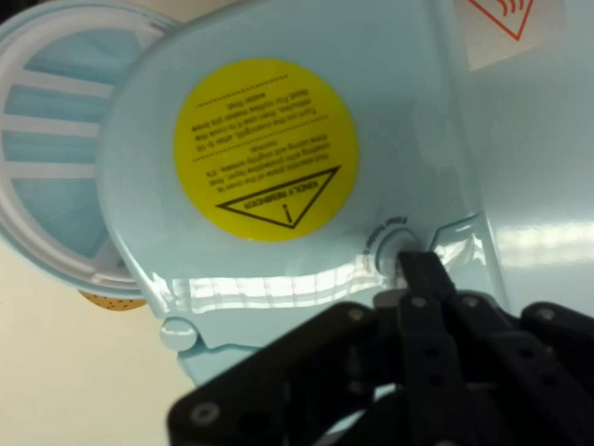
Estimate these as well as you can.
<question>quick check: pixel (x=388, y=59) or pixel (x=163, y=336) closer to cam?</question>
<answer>pixel (x=388, y=59)</answer>
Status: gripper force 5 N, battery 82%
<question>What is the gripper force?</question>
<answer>5 N</answer>
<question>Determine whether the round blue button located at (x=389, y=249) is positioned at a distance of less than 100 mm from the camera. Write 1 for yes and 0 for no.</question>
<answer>0</answer>
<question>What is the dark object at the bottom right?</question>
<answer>It is the black gripper holding or reaching toward the appliance.</answer>
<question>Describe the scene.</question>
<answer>A black robotic gripper reaches toward a glossy light blue plastic appliance on a pale surface. A round warning label is stuck on the appliance, and a round part with white ribs is at the upper left. Another sticker with a triangular symbol is partly visible at the top right.</answer>
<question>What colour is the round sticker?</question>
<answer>Yellow with black print</answer>
